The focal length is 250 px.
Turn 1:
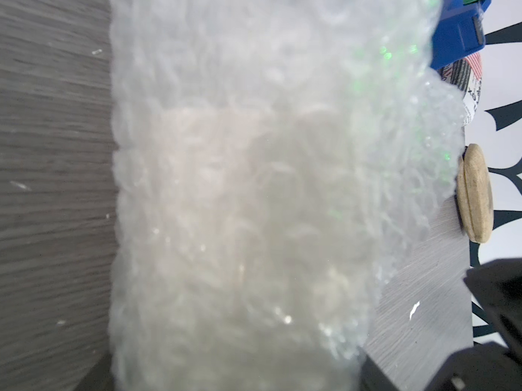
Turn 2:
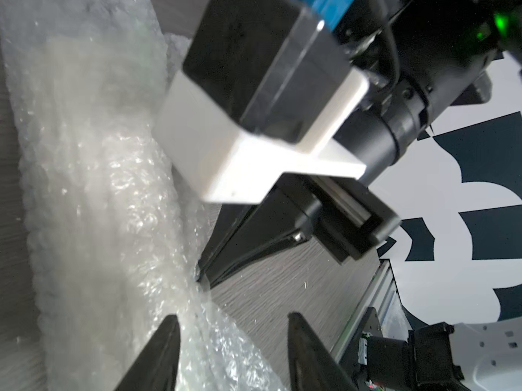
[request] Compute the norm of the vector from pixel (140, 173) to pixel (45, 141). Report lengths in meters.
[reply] Roughly 0.04 metres
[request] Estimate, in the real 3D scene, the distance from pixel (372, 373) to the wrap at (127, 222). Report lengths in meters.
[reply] Roughly 0.43 metres
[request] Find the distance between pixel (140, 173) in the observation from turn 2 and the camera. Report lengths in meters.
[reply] Roughly 0.12 metres
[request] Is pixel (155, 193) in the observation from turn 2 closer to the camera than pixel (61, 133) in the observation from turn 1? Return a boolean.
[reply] False
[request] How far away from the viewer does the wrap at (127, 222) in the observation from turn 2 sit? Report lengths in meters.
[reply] Roughly 0.11 metres
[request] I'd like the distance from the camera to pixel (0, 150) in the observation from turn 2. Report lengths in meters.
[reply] Roughly 0.12 metres
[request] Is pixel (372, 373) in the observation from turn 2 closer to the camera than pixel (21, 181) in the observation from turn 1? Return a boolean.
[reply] False
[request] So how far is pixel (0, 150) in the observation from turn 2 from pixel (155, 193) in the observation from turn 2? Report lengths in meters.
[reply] Roughly 0.09 metres
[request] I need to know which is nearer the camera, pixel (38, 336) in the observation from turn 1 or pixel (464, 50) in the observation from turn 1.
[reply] Pixel (38, 336) in the observation from turn 1
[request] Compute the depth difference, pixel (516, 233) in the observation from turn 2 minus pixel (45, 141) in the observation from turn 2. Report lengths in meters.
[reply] Roughly 0.49 metres
